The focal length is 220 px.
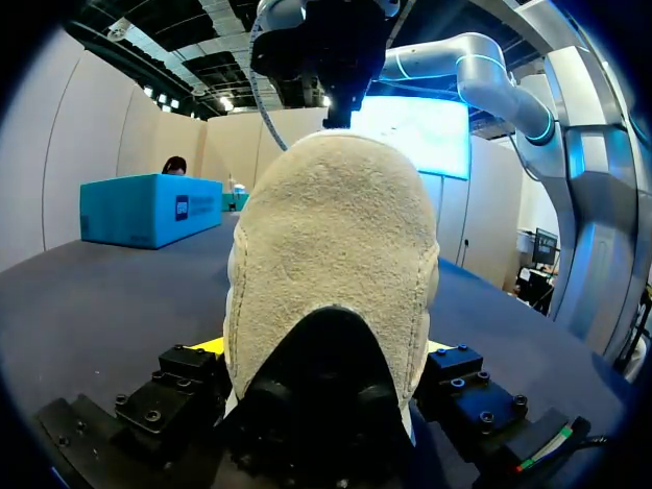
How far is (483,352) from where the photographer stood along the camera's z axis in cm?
14.1

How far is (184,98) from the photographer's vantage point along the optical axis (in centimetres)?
332.9

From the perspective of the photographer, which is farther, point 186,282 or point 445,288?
point 445,288

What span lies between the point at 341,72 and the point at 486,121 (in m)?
3.618

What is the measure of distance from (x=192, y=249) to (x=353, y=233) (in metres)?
0.394

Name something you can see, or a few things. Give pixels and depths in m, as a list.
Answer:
- shoe [330,259]: 0.055 m

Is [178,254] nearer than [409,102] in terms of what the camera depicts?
Yes

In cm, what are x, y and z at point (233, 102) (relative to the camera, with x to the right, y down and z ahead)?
(-216.9, -338.5, 410.2)

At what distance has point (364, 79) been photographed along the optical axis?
147 mm

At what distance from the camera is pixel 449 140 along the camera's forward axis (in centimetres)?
133.8

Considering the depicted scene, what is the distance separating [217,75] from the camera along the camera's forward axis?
3171 millimetres

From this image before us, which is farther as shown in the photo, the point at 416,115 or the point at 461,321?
the point at 416,115

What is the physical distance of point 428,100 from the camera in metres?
1.335

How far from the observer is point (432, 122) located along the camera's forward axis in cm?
136.7

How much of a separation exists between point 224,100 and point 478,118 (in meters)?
5.078

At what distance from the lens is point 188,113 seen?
3604 mm

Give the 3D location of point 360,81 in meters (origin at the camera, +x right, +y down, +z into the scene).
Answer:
(0.030, -0.139, 0.149)

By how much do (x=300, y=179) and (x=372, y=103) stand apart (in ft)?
6.292
